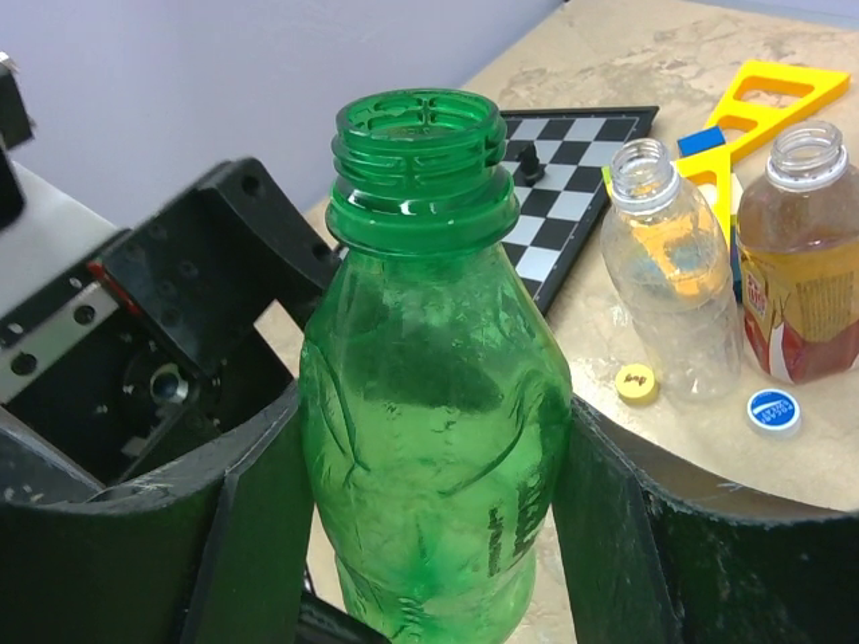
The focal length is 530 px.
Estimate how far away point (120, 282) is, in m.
0.152
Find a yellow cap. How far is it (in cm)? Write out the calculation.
Pixel: (636, 385)
Endpoints: (615, 384), (657, 384)
Size in pixels = 657 - 615 = 42 px
Physical size ≈ 3.0 cm
Depth = focal length · physical size / size in pixels = 530 · 3.0 / 42 = 37.9 cm
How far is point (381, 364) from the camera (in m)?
0.100
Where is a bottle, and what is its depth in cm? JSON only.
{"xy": [436, 392], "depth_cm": 10.0}
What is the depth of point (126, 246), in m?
0.153
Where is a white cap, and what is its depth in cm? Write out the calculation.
Pixel: (773, 416)
Endpoints: (773, 389), (773, 436)
Size in pixels = 436 - 389 = 47 px
Physical size ≈ 3.1 cm
Depth = focal length · physical size / size in pixels = 530 · 3.1 / 47 = 35.0 cm
